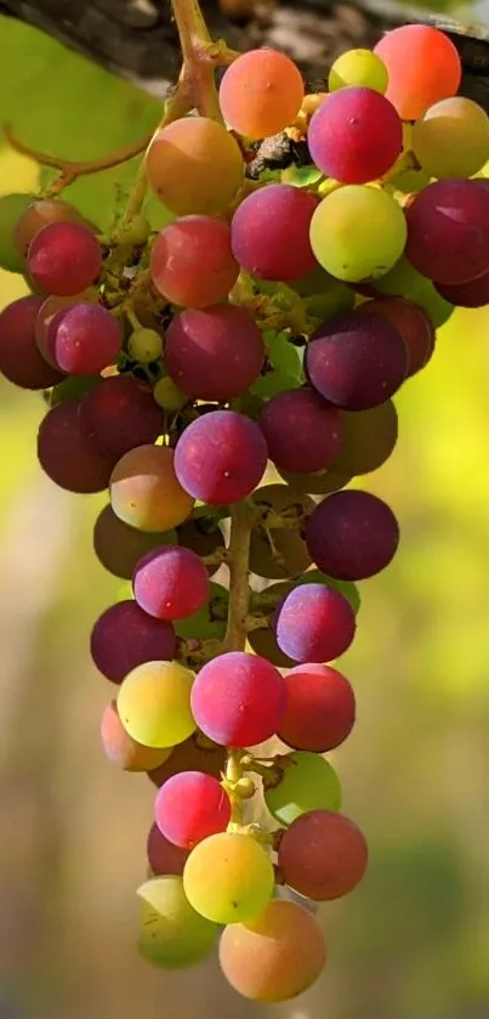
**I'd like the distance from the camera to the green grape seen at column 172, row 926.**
259mm

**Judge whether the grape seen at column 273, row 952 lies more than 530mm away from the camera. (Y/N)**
N

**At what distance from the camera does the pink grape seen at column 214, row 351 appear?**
245mm

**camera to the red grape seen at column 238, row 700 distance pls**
240mm

